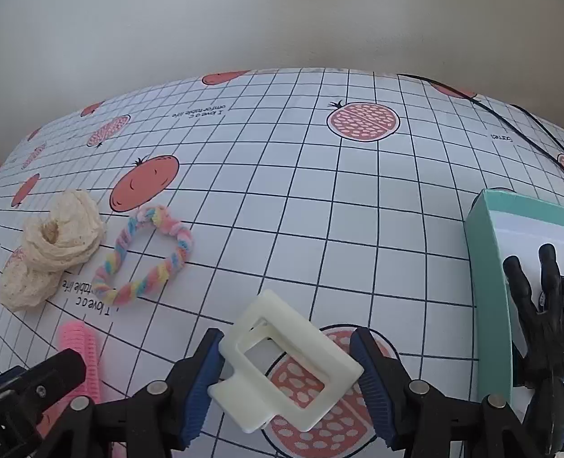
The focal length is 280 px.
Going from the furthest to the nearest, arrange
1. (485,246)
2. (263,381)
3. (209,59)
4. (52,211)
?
1. (209,59)
2. (52,211)
3. (485,246)
4. (263,381)

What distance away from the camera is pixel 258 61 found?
1.274ft

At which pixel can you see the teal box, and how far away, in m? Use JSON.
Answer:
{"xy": [489, 304], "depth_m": 0.103}

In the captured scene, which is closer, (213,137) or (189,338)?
(189,338)

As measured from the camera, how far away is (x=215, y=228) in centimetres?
17.4

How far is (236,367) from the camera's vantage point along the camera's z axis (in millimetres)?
96

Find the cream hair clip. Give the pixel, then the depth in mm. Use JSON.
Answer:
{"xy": [286, 371], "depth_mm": 117}

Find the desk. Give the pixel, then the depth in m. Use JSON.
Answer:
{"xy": [324, 223], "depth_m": 0.164}

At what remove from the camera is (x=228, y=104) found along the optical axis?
276mm

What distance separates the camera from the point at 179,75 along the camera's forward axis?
0.429m

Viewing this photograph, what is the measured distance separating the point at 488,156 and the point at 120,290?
0.290 meters

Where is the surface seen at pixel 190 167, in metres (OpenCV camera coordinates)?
(-0.075, -0.052, 0.218)

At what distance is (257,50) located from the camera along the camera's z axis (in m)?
0.374

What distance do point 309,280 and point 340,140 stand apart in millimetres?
123

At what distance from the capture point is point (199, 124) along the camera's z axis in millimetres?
259

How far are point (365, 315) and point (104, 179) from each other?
26.4cm

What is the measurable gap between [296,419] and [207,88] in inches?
14.06

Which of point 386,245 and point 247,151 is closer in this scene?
point 386,245

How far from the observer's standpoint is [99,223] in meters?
0.184

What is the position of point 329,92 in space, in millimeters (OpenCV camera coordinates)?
(49, -145, 265)
